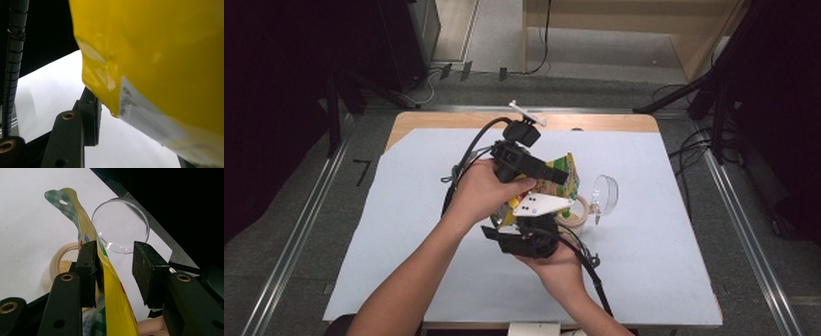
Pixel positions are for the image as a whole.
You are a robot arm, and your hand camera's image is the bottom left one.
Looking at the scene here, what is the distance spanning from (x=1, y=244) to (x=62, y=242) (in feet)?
0.349

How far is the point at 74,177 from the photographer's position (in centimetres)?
39.0

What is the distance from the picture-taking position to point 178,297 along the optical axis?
6.6cm

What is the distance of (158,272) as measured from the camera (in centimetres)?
7.9

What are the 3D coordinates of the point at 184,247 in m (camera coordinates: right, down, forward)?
(0.642, -0.041, 1.403)

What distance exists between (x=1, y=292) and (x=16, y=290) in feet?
0.067

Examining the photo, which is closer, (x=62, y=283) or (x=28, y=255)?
(x=62, y=283)

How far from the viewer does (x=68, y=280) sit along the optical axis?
0.227ft

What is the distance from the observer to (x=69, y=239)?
0.320 metres

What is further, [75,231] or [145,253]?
[75,231]

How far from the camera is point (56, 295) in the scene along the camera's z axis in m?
0.059

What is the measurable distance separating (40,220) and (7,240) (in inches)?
2.93

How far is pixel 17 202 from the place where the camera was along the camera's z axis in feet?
0.939

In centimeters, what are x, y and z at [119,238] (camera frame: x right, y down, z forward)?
(1.1, -2.0, 22.1)

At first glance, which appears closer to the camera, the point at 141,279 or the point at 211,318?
the point at 211,318

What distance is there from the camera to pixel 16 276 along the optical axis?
0.797ft

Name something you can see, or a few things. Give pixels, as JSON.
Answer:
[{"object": "bag", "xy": [109, 283]}]

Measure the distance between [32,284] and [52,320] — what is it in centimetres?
23.8
